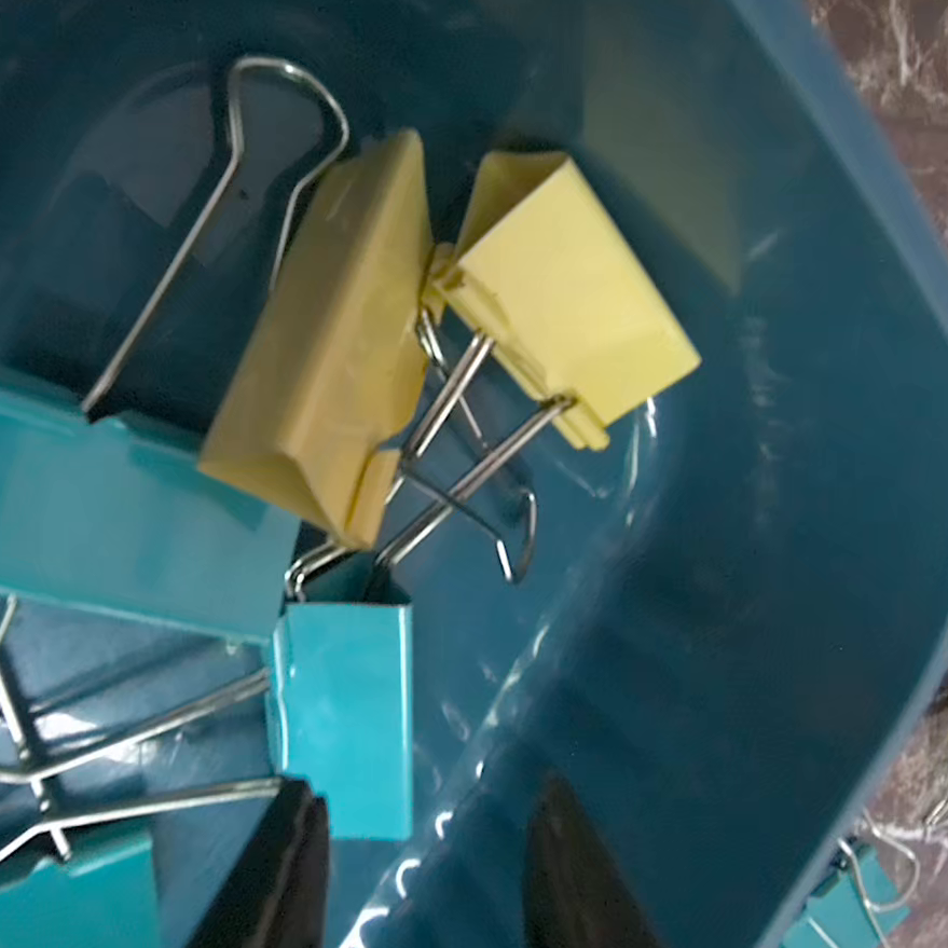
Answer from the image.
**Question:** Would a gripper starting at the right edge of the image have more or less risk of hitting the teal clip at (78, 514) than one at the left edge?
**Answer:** Less

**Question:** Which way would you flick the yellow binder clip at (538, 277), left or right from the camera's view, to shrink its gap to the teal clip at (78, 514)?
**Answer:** Left

